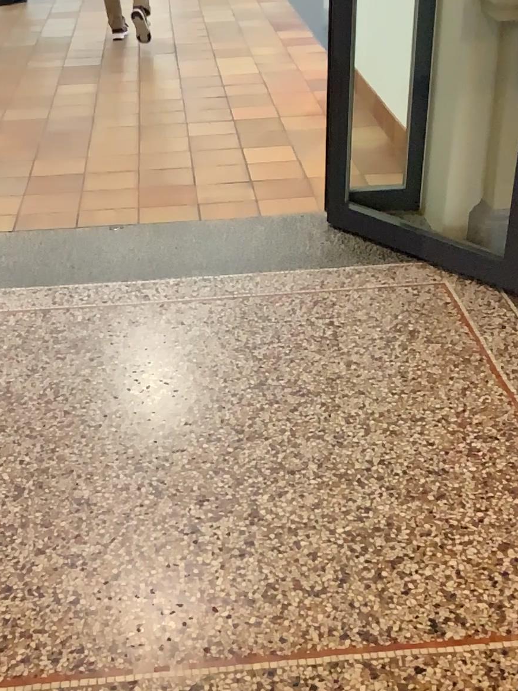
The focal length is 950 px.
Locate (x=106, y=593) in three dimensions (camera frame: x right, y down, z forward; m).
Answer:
(-0.33, 0.53, 2.01)

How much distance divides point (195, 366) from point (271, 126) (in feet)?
7.96

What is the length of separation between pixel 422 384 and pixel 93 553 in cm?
111

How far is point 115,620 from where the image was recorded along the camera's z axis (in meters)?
1.94

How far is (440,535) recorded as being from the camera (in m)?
2.16

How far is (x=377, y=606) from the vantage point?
196cm

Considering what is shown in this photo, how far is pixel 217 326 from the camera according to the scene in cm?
309

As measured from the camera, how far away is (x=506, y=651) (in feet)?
6.06

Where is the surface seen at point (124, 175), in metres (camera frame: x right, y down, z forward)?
(-0.62, -0.78, 4.37)

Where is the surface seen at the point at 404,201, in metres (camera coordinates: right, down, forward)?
(0.57, -0.56, 3.72)

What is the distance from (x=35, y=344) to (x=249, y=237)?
1.07m

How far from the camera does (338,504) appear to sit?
7.44ft

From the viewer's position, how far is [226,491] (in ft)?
7.60

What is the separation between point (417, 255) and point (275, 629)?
189cm

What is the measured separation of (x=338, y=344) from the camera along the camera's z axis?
9.73 ft

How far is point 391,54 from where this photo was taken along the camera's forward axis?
448 centimetres
